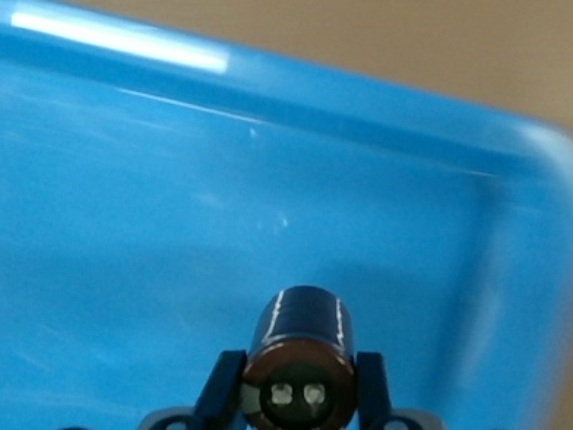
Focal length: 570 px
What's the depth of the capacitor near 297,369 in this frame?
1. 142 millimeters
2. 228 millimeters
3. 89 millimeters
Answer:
1
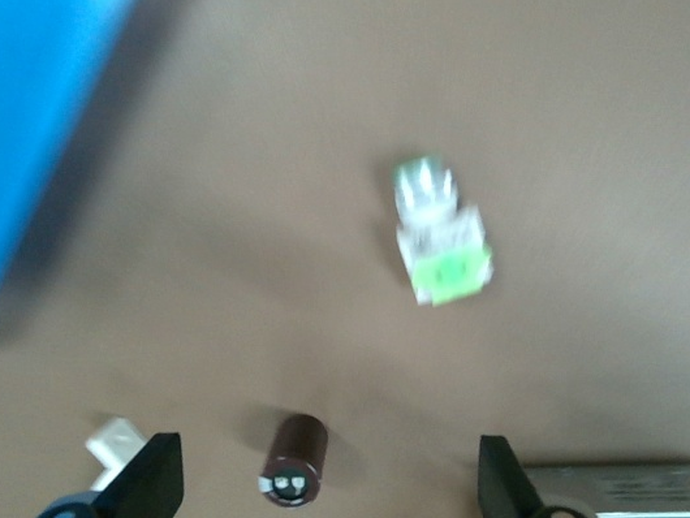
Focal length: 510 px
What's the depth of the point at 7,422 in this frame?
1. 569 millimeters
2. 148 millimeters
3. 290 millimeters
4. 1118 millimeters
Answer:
3
